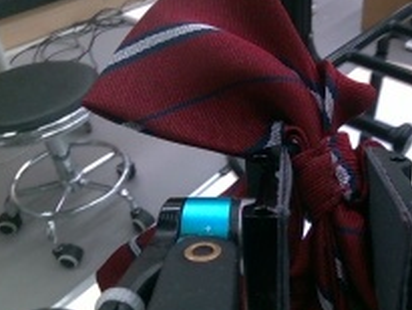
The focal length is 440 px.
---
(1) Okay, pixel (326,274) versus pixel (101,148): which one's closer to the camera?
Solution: Pixel (326,274)
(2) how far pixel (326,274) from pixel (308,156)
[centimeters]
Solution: 2.6cm
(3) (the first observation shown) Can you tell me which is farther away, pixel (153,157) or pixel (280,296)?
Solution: Pixel (153,157)
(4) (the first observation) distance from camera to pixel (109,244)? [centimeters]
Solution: 126.1cm
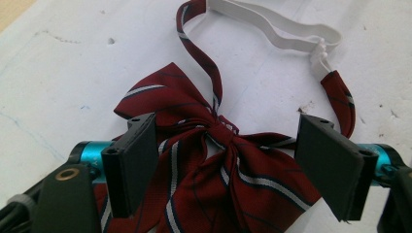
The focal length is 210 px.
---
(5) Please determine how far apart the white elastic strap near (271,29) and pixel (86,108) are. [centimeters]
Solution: 14.7cm
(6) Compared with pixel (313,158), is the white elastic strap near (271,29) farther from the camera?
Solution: Yes
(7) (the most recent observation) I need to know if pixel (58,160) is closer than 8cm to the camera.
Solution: No
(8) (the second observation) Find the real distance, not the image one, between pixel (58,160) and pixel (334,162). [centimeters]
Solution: 16.4cm
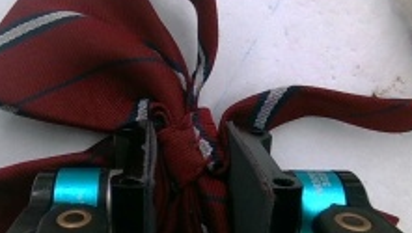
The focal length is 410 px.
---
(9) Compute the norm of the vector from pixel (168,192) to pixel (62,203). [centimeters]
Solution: 2.5cm
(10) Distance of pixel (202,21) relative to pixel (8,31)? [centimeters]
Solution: 4.5cm
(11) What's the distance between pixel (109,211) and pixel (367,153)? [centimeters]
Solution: 8.2cm
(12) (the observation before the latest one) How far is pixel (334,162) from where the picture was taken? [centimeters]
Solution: 7.1cm
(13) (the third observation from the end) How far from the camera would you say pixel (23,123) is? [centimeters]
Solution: 100.1cm
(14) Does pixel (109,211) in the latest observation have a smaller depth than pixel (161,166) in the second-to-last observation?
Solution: Yes
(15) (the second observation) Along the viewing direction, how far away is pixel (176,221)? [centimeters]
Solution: 11.7cm
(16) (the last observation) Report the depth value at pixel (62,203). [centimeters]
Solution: 7.4cm
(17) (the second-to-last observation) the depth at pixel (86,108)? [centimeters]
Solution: 15.5cm
